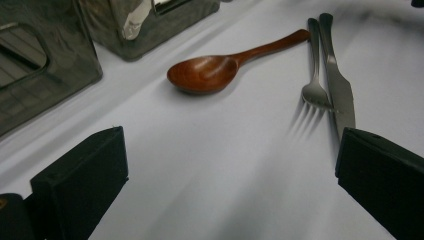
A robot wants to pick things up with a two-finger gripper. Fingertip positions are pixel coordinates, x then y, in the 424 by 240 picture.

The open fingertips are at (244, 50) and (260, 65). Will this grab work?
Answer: Yes

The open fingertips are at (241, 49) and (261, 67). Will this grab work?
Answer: Yes

